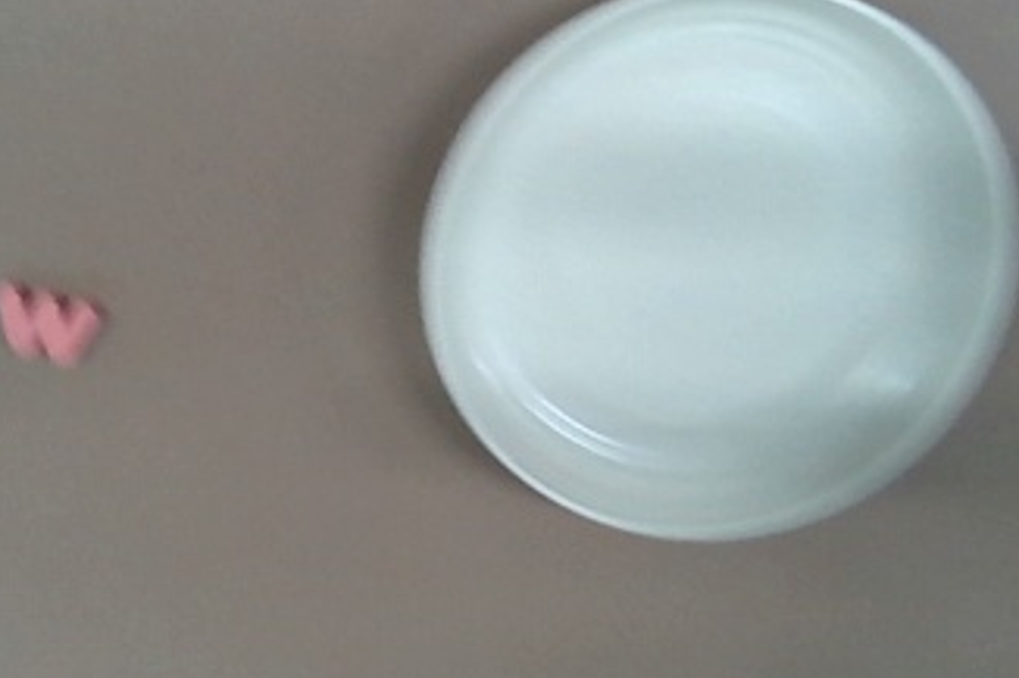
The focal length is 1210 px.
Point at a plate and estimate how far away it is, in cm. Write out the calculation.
Location: (720, 270)
Opposite edges: (423, 259), (1017, 259)
Apparent span = 1017 − 423 = 594 px
True span ≈ 20.0 cm
Depth = focal length × true span / apparent span = 1210 × 20.0 / 594 = 40.7 cm
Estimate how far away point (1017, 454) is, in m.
0.45
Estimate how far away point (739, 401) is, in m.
0.44
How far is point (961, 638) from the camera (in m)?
0.48
